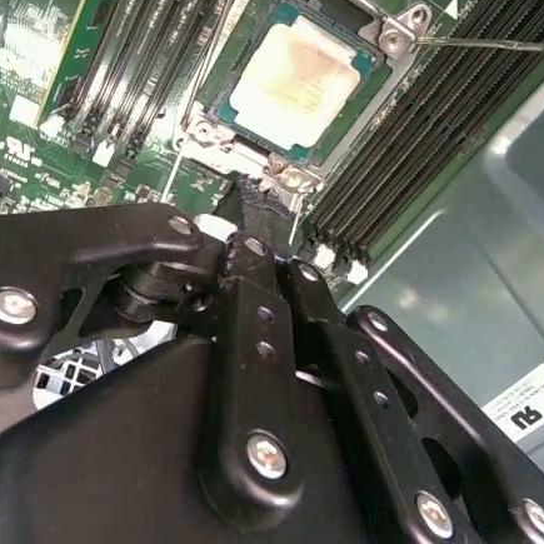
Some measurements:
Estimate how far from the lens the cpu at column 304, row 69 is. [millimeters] 198 mm
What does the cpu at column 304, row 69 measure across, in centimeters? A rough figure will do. 4 cm
